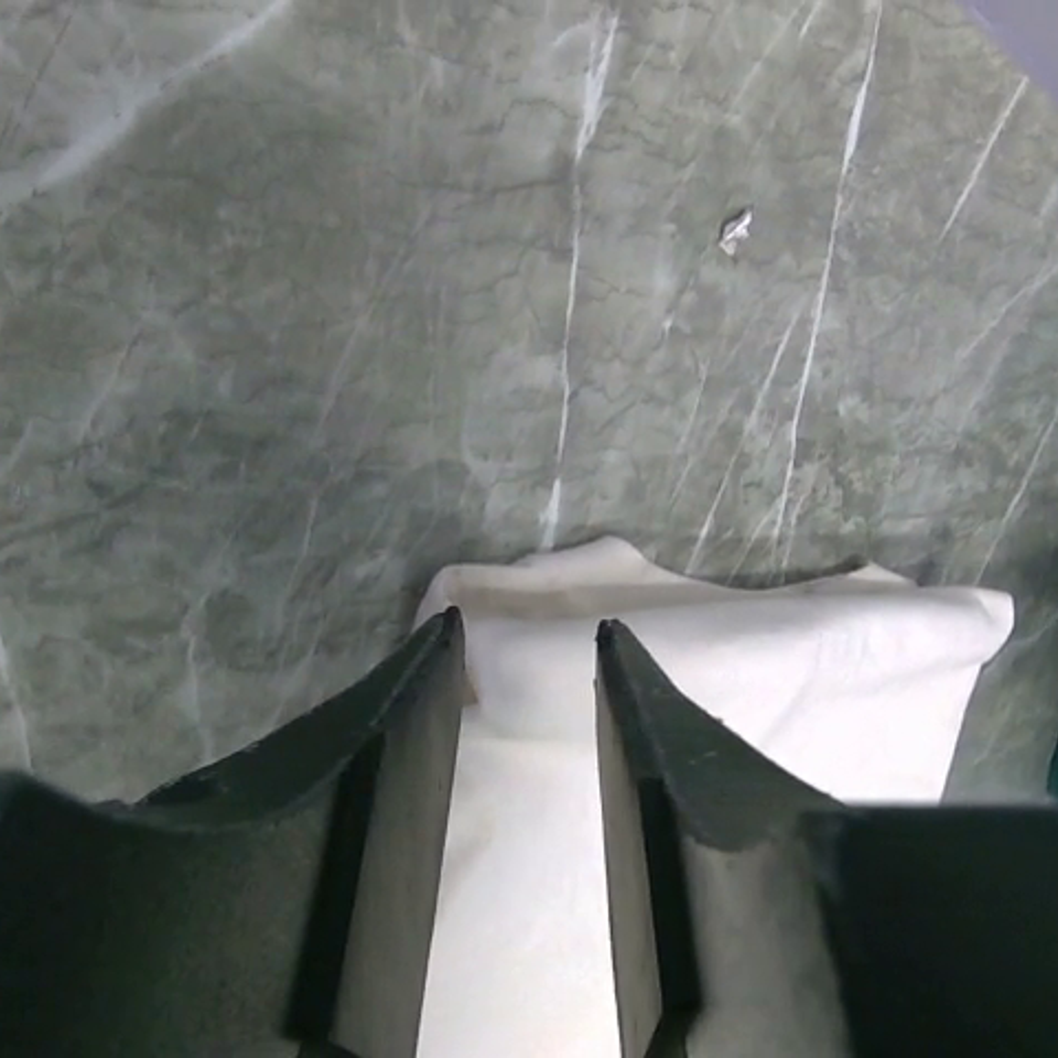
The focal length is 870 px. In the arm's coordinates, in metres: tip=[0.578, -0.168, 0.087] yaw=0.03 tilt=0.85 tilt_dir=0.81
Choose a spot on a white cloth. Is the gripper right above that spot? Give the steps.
White cloth: pixel (843, 673)
Going straight down, the gripper lands at: (359, 539)
Error right in the image ≈ 0.145 m
Error up in the image ≈ -0.064 m
Image right, in the arm's axes = (cos(yaw), sin(yaw)) = (cos(0.03), sin(0.03)) = (1.000, 0.030)
Image up, in the arm's axes = (-sin(yaw), cos(yaw)) = (-0.030, 1.000)
Move = error right * image right + error up * image up = 0.145 * (1.000, 0.030) + (-0.064) * (-0.030, 1.000) = (0.147, -0.060) m
New position = tip + move = (0.578, -0.168) + (0.147, -0.060) = (0.725, -0.228) m
Length of the move = sqrt(0.147^2 + (-0.060)^2) = 0.159 m
Lined up (within 0.02 m)? 0.159 >= 0.02, so no
